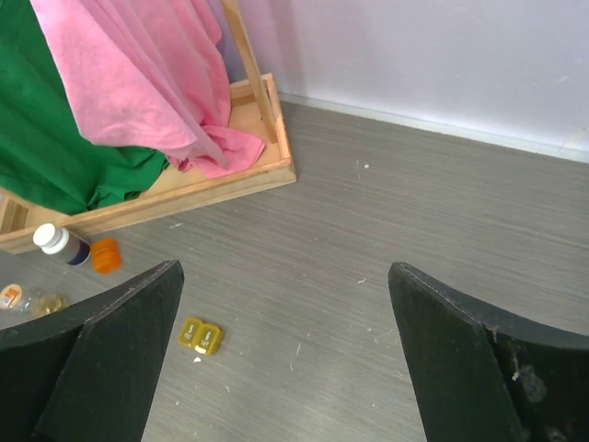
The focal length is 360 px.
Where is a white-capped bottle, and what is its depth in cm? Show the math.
Position in the image: (56, 241)
Endpoints: (56, 256), (68, 230)
Apparent size = √((68 − 56)² + (256 − 230)²) = 29 px
Real size ≈ 4.7 cm
Distance from the camera = focal length × real size ÷ apparent size = 360 × 4.7 ÷ 29 = 58.3 cm
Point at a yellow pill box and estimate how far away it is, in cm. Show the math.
Position in the image: (203, 336)
Endpoints: (194, 349), (206, 323)
Apparent size = √((206 − 194)² + (349 − 323)²) = 29 px
Real size ≈ 3.9 cm
Distance from the camera = focal length × real size ÷ apparent size = 360 × 3.9 ÷ 29 = 48.4 cm
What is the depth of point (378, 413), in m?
0.462
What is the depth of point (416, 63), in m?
0.582
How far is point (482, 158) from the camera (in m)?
0.602
